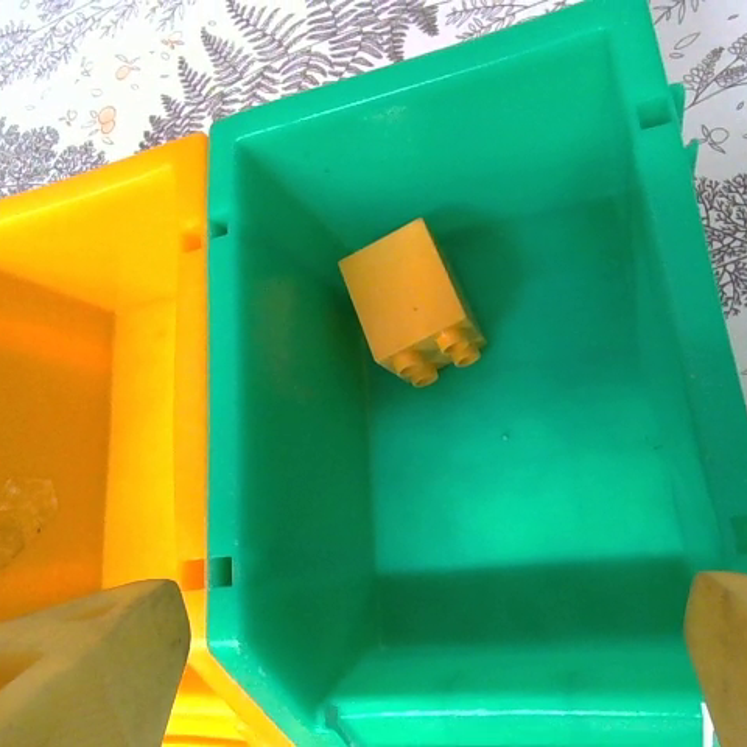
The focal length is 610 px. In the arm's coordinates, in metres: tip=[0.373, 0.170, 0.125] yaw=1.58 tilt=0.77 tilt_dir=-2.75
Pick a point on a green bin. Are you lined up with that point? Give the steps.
Green bin: pixel (612, 514)
Where the gripper would land if it went straight down: (550, 570)
Gap right in the picture ≈ 0.019 m
Gap up in the picture ≈ 0.016 m
Picture right, in the arm's axes = (cos(yaw), sin(yaw)) = (cos(1.58), sin(1.58)) = (-0.009, 1.000)
Picture up, in the arm's axes = (-sin(yaw), cos(yaw)) = (-1.000, -0.009)
Move = gap right × picture right + gap up × picture up = 0.019 × (-0.009, 1.000) + 0.016 × (-1.000, -0.009) = (-0.016, 0.019) m
Target = tip + move = (0.373, 0.170) + (-0.016, 0.019) = (0.357, 0.189) m
Distance to move = √((-0.016)² + 0.019²) = 0.025 m
Lined up (within 0.02 m)? 0.025 ≥ 0.02, so no
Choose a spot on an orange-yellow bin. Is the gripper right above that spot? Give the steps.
Orange-yellow bin: pixel (36, 389)
Where the gripper would land if it went straight down: (550, 570)
Gap right in the picture ≈ -0.183 m
Gap up in the picture ≈ 0.068 m
Picture right, in the arm's axes = (cos(yaw), sin(yaw)) = (cos(1.58), sin(1.58)) = (-0.009, 1.000)
Picture up, in the arm's axes = (-sin(yaw), cos(yaw)) = (-1.000, -0.009)
Move = gap right × picture right + gap up × picture up = -0.183 × (-0.009, 1.000) + 0.068 × (-1.000, -0.009) = (-0.066, -0.184) m
Target = tip + move = (0.373, 0.170) + (-0.066, -0.184) = (0.307, -0.014) m
Distance to move = √((-0.066)² + (-0.184)²) = 0.195 m
Lined up (within 0.02 m)? 0.195 ≥ 0.02, so no
